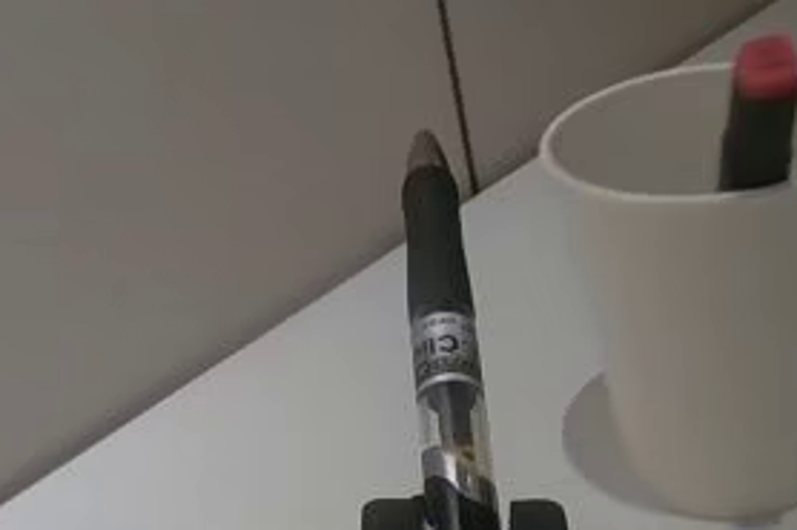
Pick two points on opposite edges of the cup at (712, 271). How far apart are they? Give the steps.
Real span: about 13.4 cm
Opposite edges: (712, 64), (712, 517)
Apparent span = 517 - 64 = 453 px
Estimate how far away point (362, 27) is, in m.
0.491
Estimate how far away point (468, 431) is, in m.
0.187
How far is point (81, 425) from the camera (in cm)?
43.1
